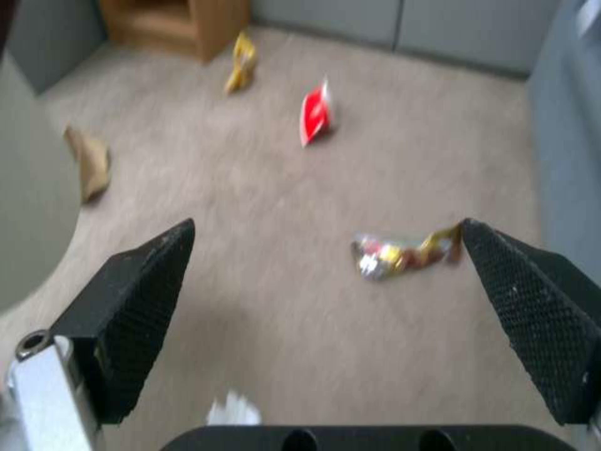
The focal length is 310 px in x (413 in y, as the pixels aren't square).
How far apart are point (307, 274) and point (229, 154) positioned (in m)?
0.325

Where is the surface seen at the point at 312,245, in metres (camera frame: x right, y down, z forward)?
(0.019, 0.026, 0.560)

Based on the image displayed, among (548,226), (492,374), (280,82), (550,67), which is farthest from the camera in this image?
(280,82)

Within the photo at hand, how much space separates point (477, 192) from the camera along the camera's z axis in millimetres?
642

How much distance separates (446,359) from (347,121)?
51.5 cm

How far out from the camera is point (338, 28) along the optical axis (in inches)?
43.35

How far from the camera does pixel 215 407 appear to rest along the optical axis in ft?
1.365

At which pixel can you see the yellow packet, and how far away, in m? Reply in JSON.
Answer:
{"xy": [241, 59], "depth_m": 0.928}

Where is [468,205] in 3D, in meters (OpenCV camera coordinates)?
(0.338, -0.032, 0.620)

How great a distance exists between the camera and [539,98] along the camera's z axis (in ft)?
2.449

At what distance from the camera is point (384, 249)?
53.9 cm

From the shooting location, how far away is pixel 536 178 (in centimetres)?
64.5

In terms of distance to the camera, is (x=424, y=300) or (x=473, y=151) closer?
(x=424, y=300)

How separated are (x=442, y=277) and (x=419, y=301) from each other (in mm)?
63

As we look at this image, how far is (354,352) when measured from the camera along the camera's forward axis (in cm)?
44.7

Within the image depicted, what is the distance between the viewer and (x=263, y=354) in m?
0.450

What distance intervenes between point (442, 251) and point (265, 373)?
33.5 centimetres

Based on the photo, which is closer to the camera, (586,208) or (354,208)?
(586,208)
